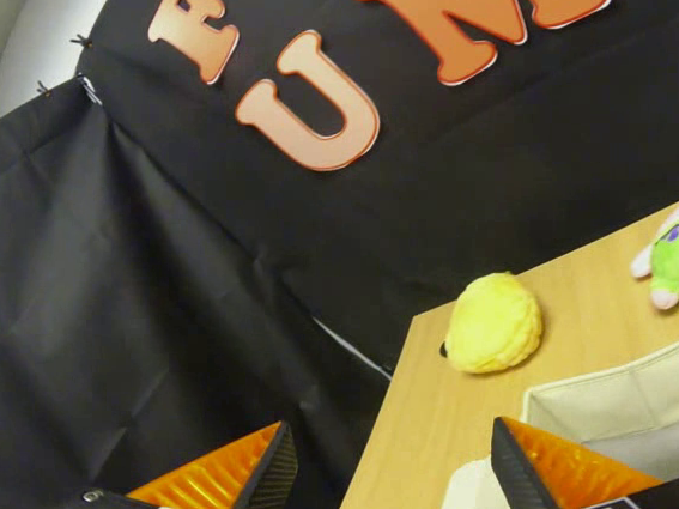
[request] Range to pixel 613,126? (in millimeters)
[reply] 519
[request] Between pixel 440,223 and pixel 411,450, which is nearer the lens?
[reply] pixel 411,450
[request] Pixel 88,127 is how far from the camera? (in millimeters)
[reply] 931
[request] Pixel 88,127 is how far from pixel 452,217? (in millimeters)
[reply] 1054
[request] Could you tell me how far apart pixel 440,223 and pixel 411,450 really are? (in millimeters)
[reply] 516
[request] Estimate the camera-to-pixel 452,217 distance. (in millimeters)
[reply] 777
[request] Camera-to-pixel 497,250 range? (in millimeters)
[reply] 779
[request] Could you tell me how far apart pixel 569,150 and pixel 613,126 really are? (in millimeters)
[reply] 100
